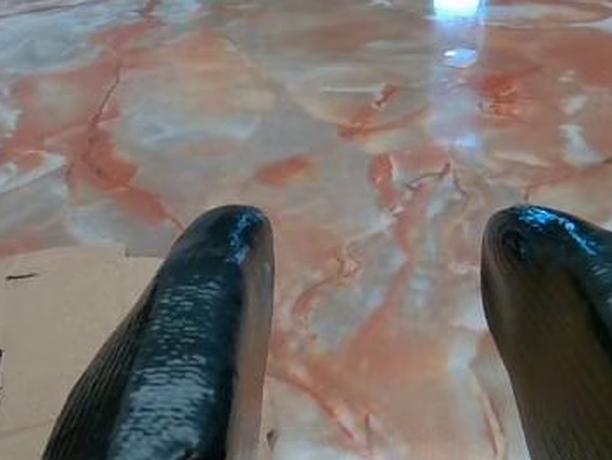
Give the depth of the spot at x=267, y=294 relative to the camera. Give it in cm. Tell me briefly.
About 9.2 cm.
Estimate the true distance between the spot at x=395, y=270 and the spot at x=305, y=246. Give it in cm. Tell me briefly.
Estimated: 3.2 cm.
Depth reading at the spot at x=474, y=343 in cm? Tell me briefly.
Depth: 18.8 cm.
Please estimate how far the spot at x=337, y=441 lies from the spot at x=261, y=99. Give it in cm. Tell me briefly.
~22.7 cm
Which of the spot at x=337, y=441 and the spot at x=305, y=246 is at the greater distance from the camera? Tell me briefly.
The more distant is the spot at x=305, y=246.
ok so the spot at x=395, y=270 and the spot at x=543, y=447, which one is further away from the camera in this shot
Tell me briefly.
Farther: the spot at x=395, y=270
